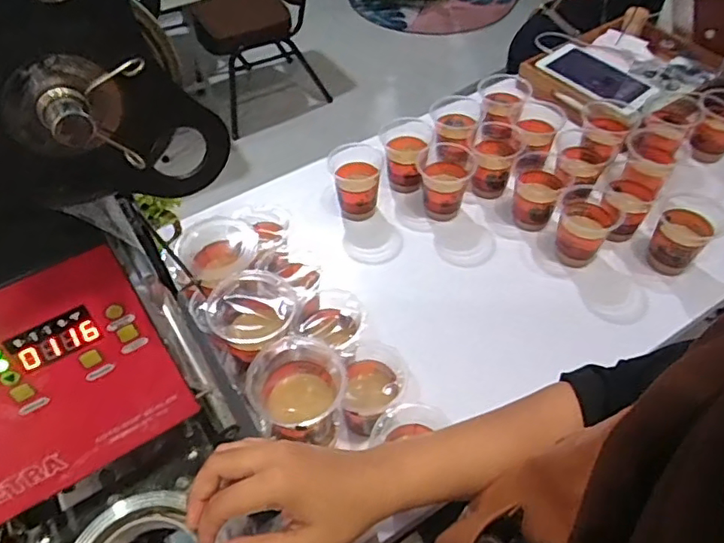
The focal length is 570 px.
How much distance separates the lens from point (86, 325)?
37.7cm

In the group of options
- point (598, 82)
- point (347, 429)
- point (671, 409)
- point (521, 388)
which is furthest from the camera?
point (598, 82)

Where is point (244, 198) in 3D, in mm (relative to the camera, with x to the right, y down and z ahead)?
(-193, -121, 940)

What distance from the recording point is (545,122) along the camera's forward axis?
0.968 meters

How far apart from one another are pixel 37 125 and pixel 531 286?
0.706 m

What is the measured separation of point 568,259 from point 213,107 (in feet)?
6.251

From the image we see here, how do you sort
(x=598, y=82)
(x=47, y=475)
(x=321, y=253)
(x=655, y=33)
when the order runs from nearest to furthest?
(x=47, y=475), (x=321, y=253), (x=598, y=82), (x=655, y=33)

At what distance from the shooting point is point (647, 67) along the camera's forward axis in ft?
3.622

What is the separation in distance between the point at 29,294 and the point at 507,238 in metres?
0.699

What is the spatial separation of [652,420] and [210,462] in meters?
0.296

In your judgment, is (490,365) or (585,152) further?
(585,152)

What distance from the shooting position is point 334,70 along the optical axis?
8.382 ft

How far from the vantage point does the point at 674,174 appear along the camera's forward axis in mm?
880

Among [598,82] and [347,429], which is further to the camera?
[598,82]

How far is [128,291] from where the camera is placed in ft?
1.249

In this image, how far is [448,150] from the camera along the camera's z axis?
0.931 meters

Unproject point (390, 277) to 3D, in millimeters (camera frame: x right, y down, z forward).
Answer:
(43, 10, 866)

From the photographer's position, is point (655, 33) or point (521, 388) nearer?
point (521, 388)

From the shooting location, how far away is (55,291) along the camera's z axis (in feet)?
1.160

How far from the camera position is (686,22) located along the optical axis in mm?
1189

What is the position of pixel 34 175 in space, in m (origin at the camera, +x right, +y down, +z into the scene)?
(-0.160, -0.047, 0.278)

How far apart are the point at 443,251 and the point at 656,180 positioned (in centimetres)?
33.9

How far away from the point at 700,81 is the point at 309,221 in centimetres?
78.0
